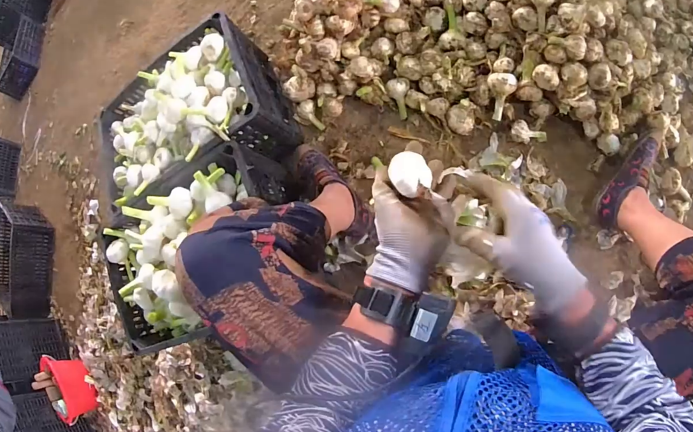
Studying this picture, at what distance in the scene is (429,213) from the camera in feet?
1.33

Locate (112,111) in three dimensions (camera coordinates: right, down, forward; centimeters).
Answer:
(-61.8, -24.2, 74.4)

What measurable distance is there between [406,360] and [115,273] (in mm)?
689

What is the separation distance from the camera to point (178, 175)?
25.15 inches

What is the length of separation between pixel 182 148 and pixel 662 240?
91.5 centimetres

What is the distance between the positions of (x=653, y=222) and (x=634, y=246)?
0.19m

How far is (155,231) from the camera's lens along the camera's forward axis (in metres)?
0.61

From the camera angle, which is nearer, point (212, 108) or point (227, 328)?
point (227, 328)

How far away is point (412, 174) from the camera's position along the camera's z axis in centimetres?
37.2

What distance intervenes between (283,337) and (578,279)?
0.30 meters

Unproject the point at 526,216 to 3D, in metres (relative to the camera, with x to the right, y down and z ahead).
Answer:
(0.168, 0.005, 0.302)

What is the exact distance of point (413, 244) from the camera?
36.4cm

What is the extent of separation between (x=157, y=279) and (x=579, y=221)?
2.710ft

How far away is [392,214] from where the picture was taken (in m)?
0.38

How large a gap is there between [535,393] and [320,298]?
25.4cm

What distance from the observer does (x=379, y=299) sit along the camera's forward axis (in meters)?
0.35

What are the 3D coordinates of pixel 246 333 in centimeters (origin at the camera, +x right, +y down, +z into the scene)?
(-10.5, 12.4, 34.6)

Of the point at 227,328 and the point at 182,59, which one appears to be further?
the point at 182,59

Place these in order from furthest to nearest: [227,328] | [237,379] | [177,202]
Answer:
[237,379] > [177,202] > [227,328]

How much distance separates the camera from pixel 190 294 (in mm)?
338

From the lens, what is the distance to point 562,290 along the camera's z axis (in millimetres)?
287

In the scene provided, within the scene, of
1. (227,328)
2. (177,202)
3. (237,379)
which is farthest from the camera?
(237,379)
